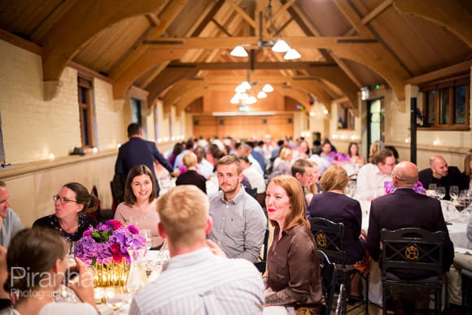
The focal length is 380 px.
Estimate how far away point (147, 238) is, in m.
2.398
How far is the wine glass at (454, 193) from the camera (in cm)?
413.7
